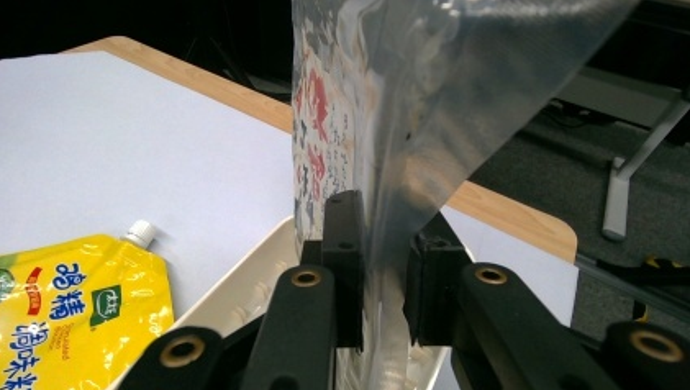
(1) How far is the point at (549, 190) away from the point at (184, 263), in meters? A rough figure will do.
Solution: Close to 1.48 meters.
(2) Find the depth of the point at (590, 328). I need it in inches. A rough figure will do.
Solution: I'd say 40 inches.
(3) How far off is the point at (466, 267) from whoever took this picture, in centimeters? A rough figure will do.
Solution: The depth is 7 centimeters.
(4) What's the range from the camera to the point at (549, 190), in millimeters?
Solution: Its depth is about 1428 millimeters.
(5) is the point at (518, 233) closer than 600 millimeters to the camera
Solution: yes
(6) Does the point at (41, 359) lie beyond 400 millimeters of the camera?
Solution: no
